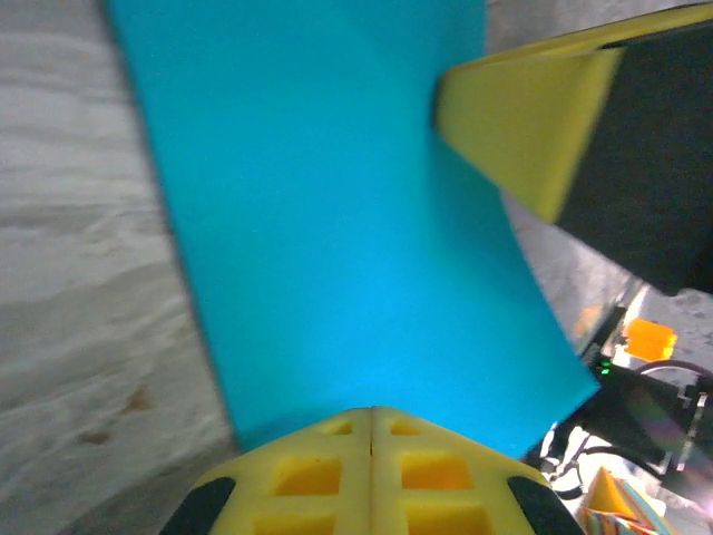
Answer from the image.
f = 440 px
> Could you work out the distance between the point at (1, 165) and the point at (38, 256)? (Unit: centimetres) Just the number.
1.2
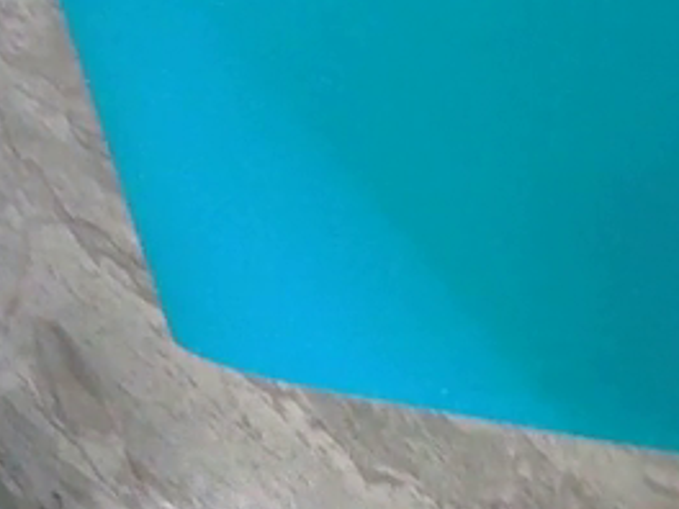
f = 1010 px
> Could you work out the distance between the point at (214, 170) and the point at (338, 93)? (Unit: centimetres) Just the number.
3.3
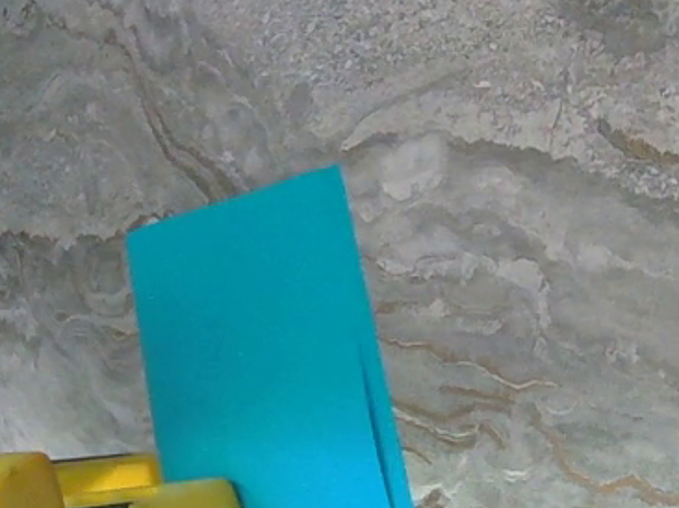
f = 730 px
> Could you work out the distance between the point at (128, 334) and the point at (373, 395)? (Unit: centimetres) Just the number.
14.0
